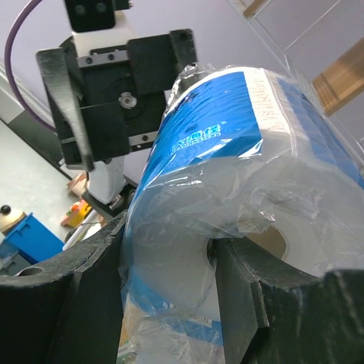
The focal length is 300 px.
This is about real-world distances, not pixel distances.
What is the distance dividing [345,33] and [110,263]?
0.619 metres

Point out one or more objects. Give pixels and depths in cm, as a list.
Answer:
- wrap [167,251]: 10.9 cm

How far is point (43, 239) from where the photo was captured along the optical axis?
231.0 cm

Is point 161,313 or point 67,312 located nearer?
point 67,312

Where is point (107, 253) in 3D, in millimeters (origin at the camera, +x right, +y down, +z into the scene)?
(-24, 23, 97)

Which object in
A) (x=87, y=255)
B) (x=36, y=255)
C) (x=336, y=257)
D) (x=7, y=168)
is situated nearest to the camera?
(x=87, y=255)

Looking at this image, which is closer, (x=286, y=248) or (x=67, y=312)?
(x=67, y=312)

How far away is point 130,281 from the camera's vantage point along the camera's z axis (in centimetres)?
11.8

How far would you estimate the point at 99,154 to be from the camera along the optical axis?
11.10 inches

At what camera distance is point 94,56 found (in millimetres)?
272

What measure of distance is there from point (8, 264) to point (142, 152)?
1.806 m

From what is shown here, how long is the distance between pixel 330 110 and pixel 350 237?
35.1cm

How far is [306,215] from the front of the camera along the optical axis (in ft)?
0.325

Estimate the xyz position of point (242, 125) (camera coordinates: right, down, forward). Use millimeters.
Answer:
(21, -20, 104)

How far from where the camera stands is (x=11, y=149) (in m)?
2.866

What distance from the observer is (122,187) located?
2.001 ft

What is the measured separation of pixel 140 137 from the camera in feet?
0.965

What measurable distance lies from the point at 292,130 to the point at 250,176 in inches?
0.93
